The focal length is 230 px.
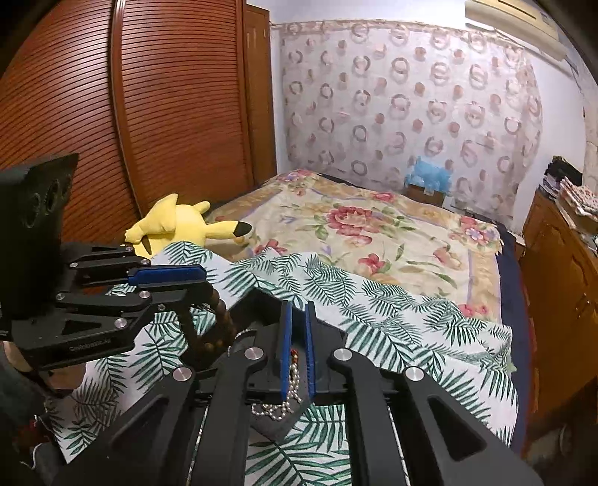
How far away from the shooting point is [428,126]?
139.7cm

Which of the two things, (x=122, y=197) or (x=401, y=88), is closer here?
(x=122, y=197)

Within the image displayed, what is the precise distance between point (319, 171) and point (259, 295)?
82.27 inches

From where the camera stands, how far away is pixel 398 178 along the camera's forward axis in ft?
5.872

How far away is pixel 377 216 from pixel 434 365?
93.7 cm

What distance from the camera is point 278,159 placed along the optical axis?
234.3 cm

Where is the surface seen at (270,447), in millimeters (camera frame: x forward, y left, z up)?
(171, 28, -198)

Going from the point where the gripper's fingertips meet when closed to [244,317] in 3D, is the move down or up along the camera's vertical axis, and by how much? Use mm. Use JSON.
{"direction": "down", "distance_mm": 45}

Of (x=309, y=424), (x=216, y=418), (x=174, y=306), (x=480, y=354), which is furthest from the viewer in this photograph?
(x=480, y=354)

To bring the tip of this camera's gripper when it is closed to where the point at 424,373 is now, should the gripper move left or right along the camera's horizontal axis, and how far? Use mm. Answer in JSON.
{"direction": "right", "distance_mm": 42}

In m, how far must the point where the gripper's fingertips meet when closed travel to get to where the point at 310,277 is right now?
0.592

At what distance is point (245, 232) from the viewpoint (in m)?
0.799

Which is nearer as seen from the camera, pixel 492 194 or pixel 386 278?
pixel 386 278

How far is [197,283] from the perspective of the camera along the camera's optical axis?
14.2 cm

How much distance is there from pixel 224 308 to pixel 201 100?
1.112m

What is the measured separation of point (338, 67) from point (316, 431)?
2.182 metres

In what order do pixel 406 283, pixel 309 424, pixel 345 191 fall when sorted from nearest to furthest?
pixel 309 424 → pixel 406 283 → pixel 345 191

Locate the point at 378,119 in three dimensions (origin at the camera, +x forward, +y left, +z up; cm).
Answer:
(158.0, -66.3, 109.5)

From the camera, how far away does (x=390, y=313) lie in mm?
586

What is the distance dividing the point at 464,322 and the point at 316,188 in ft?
3.578

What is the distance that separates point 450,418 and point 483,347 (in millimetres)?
433

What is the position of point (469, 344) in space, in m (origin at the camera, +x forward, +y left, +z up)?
(0.332, -0.338, -0.180)

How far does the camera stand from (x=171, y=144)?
83.0 centimetres

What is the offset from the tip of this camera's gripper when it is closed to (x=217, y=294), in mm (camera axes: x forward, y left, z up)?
(34, 61, 5)

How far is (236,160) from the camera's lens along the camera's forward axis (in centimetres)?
121.0

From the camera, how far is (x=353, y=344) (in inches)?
10.47

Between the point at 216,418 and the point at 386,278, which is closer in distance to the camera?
the point at 216,418
